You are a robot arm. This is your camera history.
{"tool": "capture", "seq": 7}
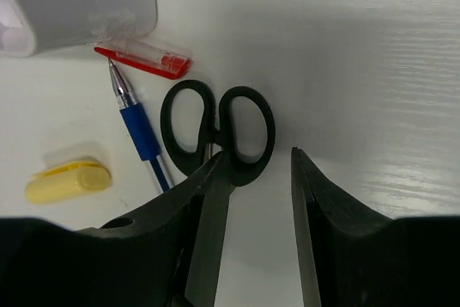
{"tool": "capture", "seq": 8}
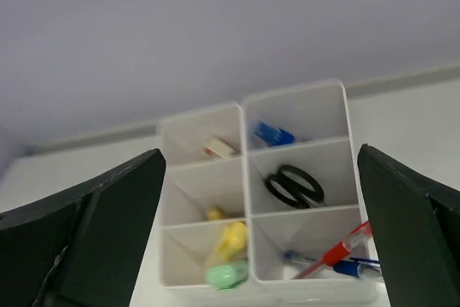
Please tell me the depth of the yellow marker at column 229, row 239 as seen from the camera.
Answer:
Depth: 28.2 centimetres.
